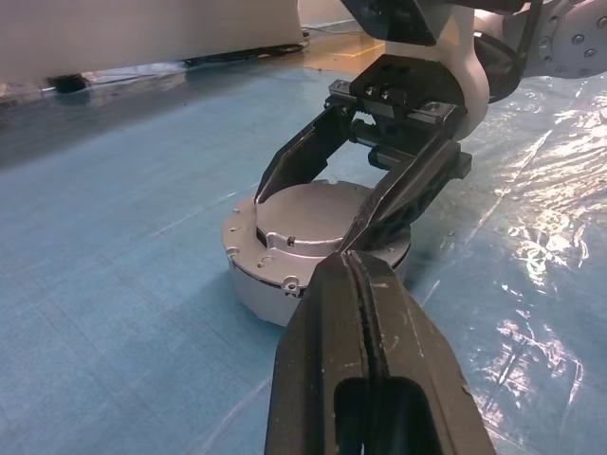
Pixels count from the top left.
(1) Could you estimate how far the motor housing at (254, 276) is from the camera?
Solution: I'd say 160 mm.
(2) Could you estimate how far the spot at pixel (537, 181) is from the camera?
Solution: I'd say 269 mm.
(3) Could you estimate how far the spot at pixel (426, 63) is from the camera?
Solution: I'd say 183 mm.
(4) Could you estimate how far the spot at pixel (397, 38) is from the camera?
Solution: I'd say 168 mm.
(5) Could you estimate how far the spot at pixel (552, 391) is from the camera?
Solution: I'd say 143 mm.
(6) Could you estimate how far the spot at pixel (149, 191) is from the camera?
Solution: I'd say 318 mm.
